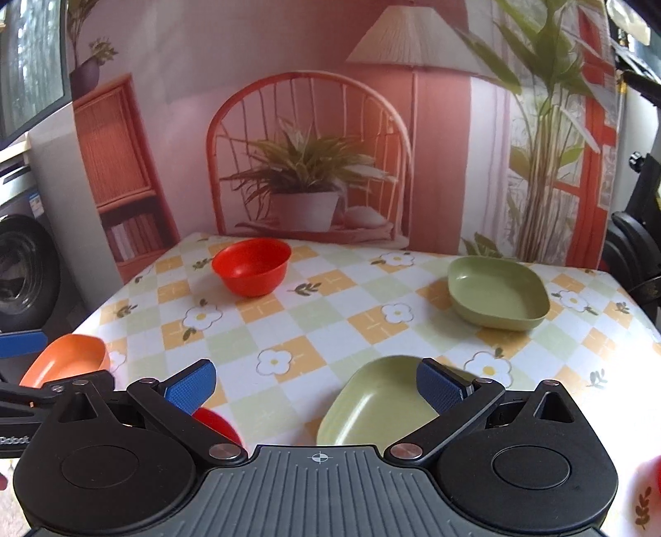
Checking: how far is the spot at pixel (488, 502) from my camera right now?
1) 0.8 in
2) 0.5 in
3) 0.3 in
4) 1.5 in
4
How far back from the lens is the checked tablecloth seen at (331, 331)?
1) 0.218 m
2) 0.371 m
2
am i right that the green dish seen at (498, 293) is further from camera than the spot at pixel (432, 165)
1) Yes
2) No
2
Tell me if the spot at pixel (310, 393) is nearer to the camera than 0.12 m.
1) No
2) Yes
1
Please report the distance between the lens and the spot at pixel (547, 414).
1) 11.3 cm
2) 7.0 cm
2
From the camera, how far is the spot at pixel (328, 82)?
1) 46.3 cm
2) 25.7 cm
1
